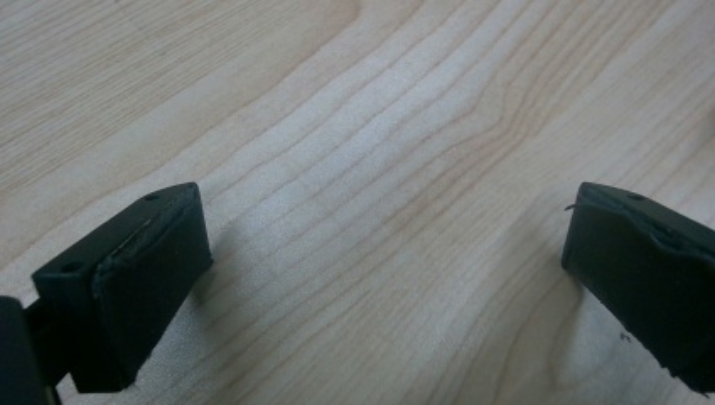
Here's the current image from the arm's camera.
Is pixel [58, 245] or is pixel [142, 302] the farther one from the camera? pixel [58, 245]
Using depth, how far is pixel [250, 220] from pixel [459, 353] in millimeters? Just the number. 63
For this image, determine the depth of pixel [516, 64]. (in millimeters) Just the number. 121
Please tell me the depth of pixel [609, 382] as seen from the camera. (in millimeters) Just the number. 84
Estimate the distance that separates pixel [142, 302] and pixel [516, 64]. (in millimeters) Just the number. 124
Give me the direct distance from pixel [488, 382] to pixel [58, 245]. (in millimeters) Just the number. 114
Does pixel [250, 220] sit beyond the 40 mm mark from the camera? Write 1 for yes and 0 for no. 1
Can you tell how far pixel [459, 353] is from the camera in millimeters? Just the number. 86
